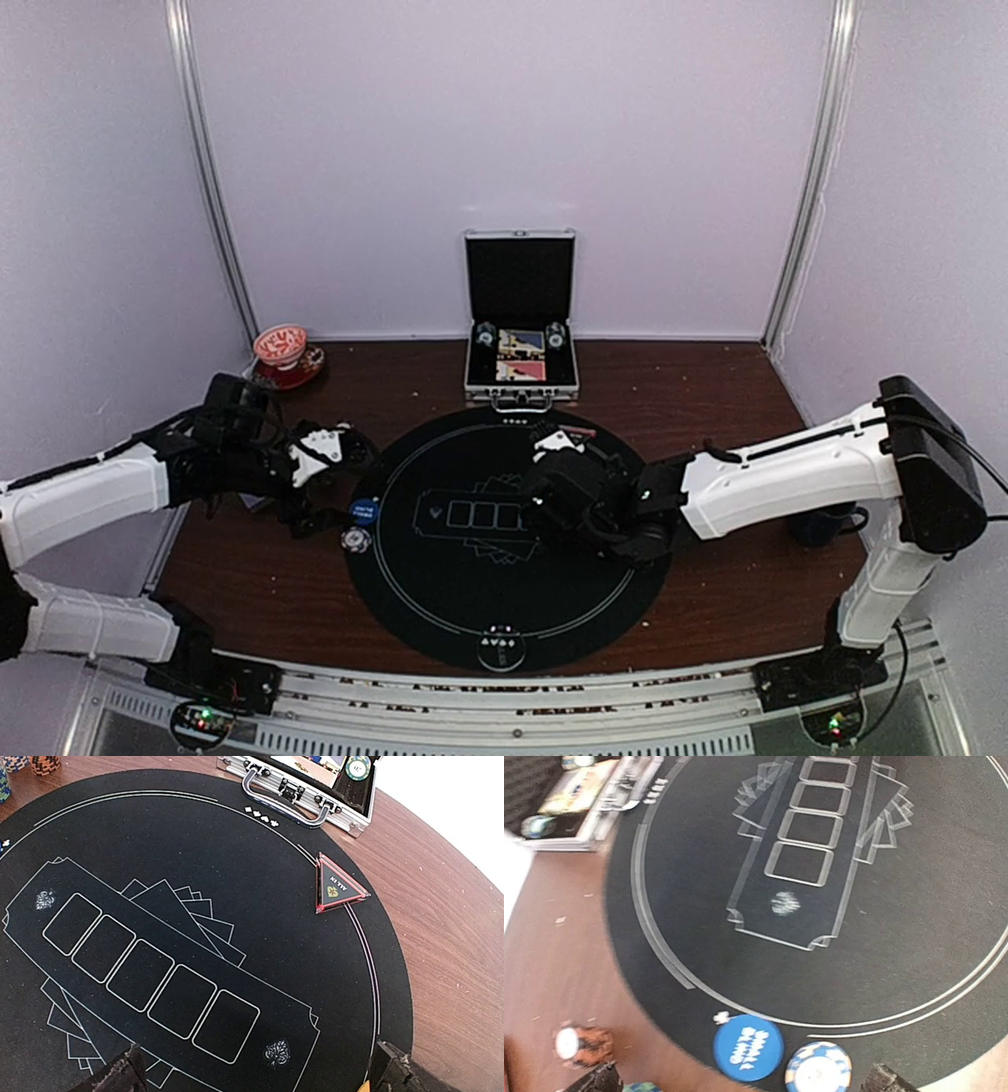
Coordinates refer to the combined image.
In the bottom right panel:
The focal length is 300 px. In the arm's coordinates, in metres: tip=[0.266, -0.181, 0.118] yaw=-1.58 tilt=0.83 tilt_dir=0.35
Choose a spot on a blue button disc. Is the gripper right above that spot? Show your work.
Blue button disc: pixel (748, 1046)
Spot straight below the gripper: (796, 1059)
Gap right in the image: about -0.034 m
Gap up in the image: about 0.009 m
Image right, in the arm's axes = (cos(yaw), sin(yaw)) = (cos(-1.58), sin(-1.58)) = (-0.009, -1.000)
Image up, in the arm's axes = (-sin(yaw), cos(yaw)) = (1.000, -0.009)
Move = gap right * image right + gap up * image up = -0.034 * (-0.009, -1.000) + 0.009 * (1.000, -0.009) = (0.009, 0.034) m
New position = tip + move = (0.266, -0.181) + (0.009, 0.034) = (0.275, -0.147) m
Length of the move = sqrt(0.009^2 + 0.034^2) = 0.035 m
Lined up (within 0.02 m)? 0.035 >= 0.02, so no
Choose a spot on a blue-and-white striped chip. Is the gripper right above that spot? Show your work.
Blue-and-white striped chip: pixel (818, 1072)
Spot straight below the gripper: (796, 1059)
Gap right in the image: about 0.015 m
Gap up in the image: about -0.009 m
Image right, in the arm's axes = (cos(yaw), sin(yaw)) = (cos(-1.58), sin(-1.58)) = (-0.009, -1.000)
Image up, in the arm's axes = (-sin(yaw), cos(yaw)) = (1.000, -0.009)
Move = gap right * image right + gap up * image up = 0.015 * (-0.009, -1.000) + (-0.009) * (1.000, -0.009) = (-0.009, -0.015) m
New position = tip + move = (0.266, -0.181) + (-0.009, -0.015) = (0.257, -0.196) m
Length of the move = sqrt((-0.009)^2 + (-0.015)^2) = 0.017 m
Lined up (within 0.02 m)? 0.017 < 0.02, so yes
